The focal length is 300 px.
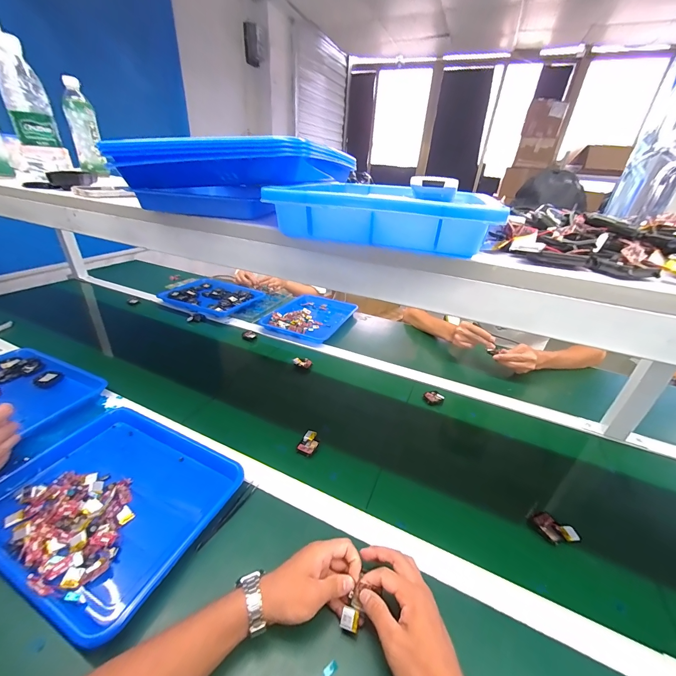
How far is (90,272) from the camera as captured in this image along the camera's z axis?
1.313m

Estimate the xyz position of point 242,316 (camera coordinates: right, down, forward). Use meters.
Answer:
(-0.319, -0.072, 1.014)

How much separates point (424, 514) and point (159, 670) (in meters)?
0.392

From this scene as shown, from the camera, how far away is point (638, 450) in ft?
2.098

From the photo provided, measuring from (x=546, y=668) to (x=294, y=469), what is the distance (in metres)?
0.404

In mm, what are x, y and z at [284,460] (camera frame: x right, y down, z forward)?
(-101, 231, 570)

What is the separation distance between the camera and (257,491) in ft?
1.635

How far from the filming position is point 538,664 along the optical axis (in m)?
0.335

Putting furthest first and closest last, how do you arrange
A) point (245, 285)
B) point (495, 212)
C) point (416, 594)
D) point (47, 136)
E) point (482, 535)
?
point (245, 285)
point (47, 136)
point (482, 535)
point (416, 594)
point (495, 212)

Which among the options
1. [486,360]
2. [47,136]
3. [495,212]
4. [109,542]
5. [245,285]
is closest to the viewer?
[495,212]

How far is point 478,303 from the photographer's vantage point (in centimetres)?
28.4

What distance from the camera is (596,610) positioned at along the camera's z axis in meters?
0.390

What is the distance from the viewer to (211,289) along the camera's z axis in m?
1.185

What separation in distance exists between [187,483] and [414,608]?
379 mm

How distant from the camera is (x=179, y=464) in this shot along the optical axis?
52.6cm

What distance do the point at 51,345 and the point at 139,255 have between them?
3.789 ft

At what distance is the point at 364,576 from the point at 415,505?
18.9 centimetres

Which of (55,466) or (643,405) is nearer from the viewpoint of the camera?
(55,466)

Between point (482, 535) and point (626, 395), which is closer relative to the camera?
point (482, 535)

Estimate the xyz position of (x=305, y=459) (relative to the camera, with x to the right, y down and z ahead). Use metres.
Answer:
(-0.062, 0.228, 0.570)

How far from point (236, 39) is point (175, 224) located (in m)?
2.233

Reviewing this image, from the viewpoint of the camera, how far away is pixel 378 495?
526 mm

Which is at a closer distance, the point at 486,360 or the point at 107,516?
the point at 107,516
